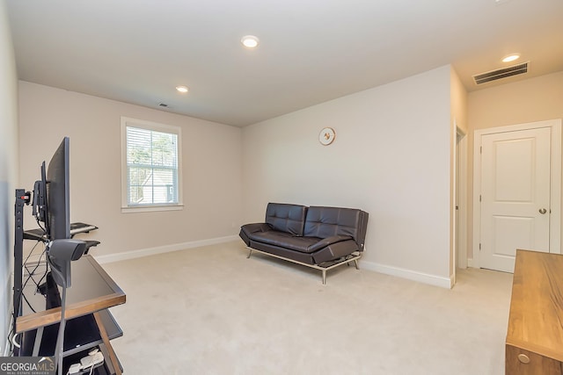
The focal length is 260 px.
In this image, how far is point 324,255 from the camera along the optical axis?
3057 millimetres

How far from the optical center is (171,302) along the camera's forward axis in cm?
256

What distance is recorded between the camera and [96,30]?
2225 mm

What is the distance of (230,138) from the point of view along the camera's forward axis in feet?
18.4

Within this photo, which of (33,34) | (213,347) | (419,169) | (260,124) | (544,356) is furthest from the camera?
(260,124)

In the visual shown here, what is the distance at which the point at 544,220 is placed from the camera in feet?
10.4

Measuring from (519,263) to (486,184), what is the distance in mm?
2526

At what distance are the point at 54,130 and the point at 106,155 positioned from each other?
66cm

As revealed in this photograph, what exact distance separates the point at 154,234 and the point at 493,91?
551 cm

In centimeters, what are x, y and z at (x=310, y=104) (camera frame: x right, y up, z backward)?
(46, 136, -423)

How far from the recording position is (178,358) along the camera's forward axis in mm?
1718

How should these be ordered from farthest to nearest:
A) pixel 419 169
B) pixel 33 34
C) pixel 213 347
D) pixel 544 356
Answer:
pixel 419 169 > pixel 33 34 > pixel 213 347 > pixel 544 356

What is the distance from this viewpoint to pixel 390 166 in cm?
341

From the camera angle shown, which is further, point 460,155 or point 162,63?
point 460,155

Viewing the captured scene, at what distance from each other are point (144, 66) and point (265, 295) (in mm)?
2813

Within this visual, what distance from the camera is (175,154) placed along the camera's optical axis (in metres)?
4.75

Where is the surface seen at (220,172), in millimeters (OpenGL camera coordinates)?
(-1270, 311, -5414)

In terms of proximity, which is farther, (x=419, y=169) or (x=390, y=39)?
(x=419, y=169)

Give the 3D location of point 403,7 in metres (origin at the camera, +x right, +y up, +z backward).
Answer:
(0.92, 1.36, -1.97)

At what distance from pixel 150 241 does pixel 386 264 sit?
3.73m

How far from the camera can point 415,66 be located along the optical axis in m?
2.93

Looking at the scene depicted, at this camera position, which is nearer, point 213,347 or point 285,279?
point 213,347

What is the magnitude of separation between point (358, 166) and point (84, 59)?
3477 mm
